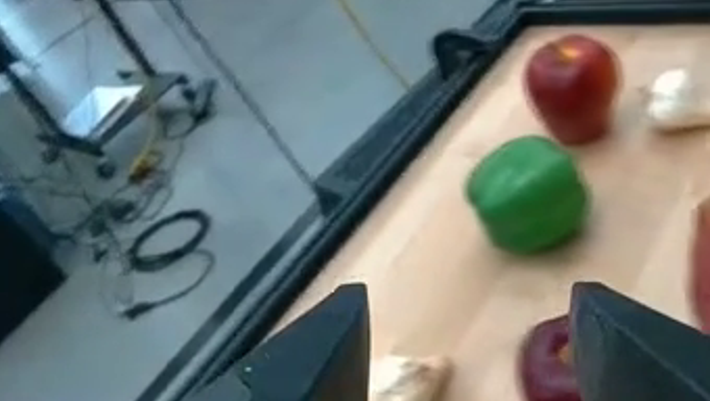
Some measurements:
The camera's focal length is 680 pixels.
Camera-wise, pixel 166,38 or pixel 143,145, which is closer? Tell me briefly. Pixel 143,145 is the nearer one.
Measure how much further back pixel 109,172 is relative to pixel 40,295. (Unit: m) Tell me briefly. By about 0.6 m.
Please tell me whether pixel 683,368 or pixel 163,381 is farther from the camera. Tell me briefly. Pixel 163,381 is further away.
Please report the distance between the lens and pixel 688,285. (Unit: m) Tell me briefly. The depth is 0.4 m.
Measure pixel 683,368 to pixel 143,145, straight line. (Unit: m) Tell me briefly. They're about 3.1 m apart.
